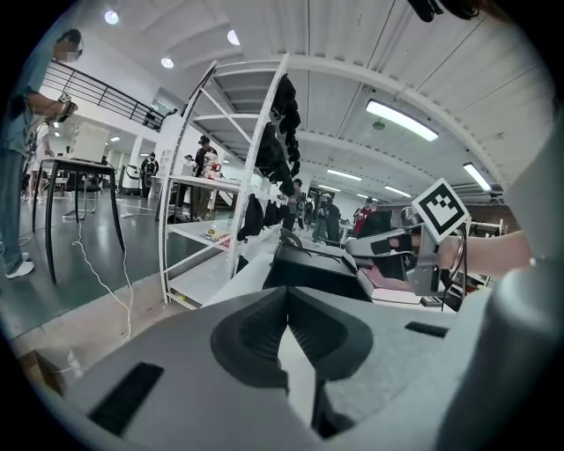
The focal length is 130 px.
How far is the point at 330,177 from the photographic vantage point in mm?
4305

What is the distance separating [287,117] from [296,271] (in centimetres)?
111.8

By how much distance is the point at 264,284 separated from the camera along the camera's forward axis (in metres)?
0.239

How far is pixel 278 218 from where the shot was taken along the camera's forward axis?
4.345 feet

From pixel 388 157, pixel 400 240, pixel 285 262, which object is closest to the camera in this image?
pixel 400 240

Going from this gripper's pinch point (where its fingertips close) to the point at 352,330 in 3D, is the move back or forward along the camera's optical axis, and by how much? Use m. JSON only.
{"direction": "back", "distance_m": 0.064}

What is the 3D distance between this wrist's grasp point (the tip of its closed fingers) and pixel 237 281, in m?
0.252

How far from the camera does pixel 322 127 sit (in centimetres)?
251.8

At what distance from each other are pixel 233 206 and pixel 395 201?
5.796 metres

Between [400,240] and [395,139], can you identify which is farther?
[395,139]

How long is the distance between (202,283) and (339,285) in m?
1.185

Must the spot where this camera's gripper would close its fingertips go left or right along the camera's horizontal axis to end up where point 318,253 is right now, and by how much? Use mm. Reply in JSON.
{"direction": "right", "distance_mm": 115}

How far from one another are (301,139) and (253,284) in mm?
3528

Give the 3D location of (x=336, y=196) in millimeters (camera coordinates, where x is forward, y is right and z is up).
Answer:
(4358, 1782, 900)

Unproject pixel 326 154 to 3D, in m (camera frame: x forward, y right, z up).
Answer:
(3.670, 1.275, 2.075)

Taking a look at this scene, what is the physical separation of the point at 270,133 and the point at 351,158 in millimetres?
3683

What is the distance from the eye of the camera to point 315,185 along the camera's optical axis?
4.515 meters

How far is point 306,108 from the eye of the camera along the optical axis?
2.033m

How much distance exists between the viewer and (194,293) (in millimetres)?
869

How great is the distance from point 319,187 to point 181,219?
416.4cm

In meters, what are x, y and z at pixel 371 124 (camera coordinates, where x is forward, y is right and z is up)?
(1.894, 1.637, 1.855)

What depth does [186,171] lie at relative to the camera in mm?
1739

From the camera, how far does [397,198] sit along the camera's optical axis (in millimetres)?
3935

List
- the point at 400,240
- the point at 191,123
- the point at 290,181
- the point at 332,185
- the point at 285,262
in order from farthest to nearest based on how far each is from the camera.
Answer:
the point at 332,185, the point at 290,181, the point at 191,123, the point at 285,262, the point at 400,240

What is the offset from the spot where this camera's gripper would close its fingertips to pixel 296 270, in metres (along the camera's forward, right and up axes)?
(0.236, 0.025, -0.076)

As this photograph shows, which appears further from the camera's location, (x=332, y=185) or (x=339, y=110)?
(x=332, y=185)

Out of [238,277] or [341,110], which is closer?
[238,277]
